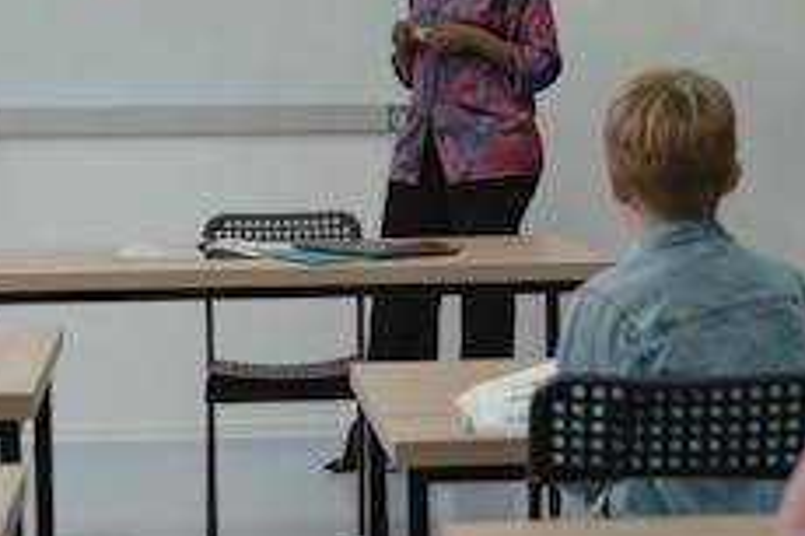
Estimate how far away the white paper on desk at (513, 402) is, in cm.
225.0
